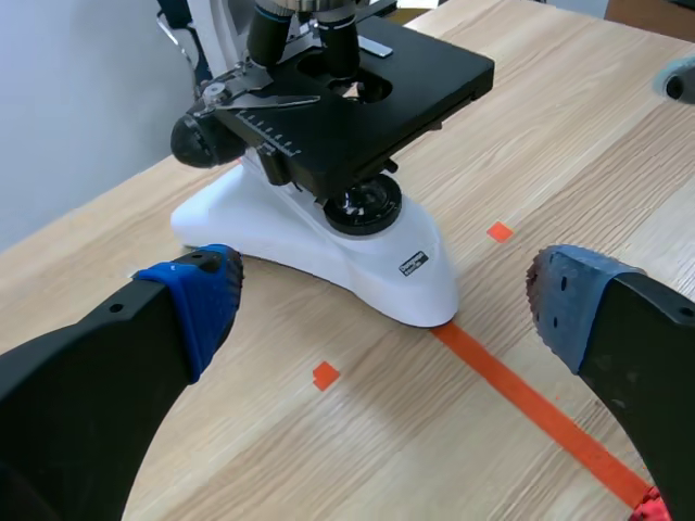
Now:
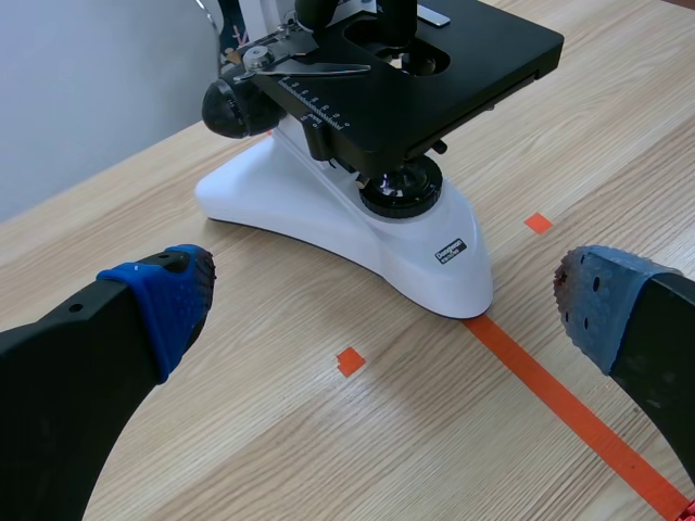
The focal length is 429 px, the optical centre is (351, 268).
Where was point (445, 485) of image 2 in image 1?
[421, 489]
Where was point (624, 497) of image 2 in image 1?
[589, 487]
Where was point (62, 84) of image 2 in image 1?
[41, 122]
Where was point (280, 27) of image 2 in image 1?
[237, 65]
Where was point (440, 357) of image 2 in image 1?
[411, 366]
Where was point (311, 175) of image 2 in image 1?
[278, 199]
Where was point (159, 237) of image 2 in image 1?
[137, 266]
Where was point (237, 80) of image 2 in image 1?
[198, 116]
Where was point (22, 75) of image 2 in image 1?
out of view
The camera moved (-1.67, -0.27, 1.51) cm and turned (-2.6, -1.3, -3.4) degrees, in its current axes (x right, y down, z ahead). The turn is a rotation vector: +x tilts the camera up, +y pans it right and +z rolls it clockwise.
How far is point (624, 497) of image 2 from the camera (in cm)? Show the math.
Match in image 1: (589, 487)
Lens distortion: small
Corrected for the turn = (589, 487) rotated by (2.6, 1.3, 3.4) degrees = (584, 479)
Parallax in x = 584 - 624 = -40 px
Pixels from centre = 584 - 351 = 233 px
Depth = (focal length × move right - pixels from centre × move ahead) / parallax = (429 × (-1.67) - 233 × 1.51) / (-40) = (-716.43 - 351.83) / (-40) = -1068.26 / (-40) = 26.7 cm
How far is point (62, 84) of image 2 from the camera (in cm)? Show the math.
Match in image 1: (41, 122)
Lens distortion: small
Corrected for the turn = (41, 122) rotated by (2.6, 1.3, 3.4) degrees = (60, 84)
Parallax in x = 60 - 62 = -2 px, too small to triangulate
Estimated depth ≈ 110.9 cm
